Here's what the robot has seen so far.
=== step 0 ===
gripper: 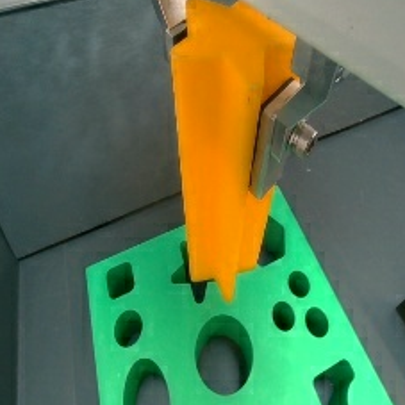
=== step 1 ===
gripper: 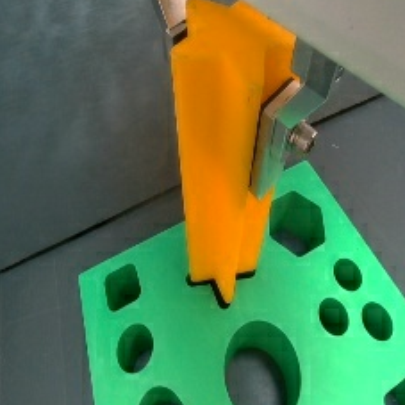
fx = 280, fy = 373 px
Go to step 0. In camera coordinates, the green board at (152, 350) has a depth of 254 millimeters.
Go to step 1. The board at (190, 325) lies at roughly 208 millimeters from the camera.
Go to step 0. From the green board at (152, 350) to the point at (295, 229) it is 176 millimeters.
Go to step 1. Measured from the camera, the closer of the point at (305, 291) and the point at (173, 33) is the point at (173, 33).
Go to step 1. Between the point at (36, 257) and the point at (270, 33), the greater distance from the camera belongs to the point at (36, 257).
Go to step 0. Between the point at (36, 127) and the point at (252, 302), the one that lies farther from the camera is the point at (36, 127).
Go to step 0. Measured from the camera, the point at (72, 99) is 337 millimeters away.
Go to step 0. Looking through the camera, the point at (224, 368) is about 288 millimeters away.
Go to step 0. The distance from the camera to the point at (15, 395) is 281 millimeters.
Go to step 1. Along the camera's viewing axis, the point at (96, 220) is 307 millimeters out.
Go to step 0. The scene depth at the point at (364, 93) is 448 millimeters.
